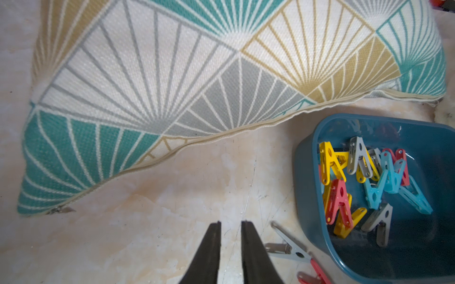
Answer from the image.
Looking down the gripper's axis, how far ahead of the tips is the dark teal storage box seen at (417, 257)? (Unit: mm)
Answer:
54 mm
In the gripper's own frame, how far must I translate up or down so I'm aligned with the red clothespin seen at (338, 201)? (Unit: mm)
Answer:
down: 71 mm
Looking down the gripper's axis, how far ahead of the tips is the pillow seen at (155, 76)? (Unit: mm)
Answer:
42 mm
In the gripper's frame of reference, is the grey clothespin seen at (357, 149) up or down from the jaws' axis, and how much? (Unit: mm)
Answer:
down: 27 mm
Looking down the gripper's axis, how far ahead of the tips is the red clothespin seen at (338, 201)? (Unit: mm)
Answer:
88 mm
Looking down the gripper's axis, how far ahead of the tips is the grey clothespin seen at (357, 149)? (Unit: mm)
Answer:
138 mm
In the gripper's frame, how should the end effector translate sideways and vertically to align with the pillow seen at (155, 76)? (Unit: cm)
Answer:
left: 4.6 cm, up: 7.7 cm
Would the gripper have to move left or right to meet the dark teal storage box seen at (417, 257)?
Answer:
right
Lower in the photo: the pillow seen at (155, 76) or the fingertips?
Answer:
the fingertips
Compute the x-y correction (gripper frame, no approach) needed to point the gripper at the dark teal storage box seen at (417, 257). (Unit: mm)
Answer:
right: 240 mm, down: 128 mm
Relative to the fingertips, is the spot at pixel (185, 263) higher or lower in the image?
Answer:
lower
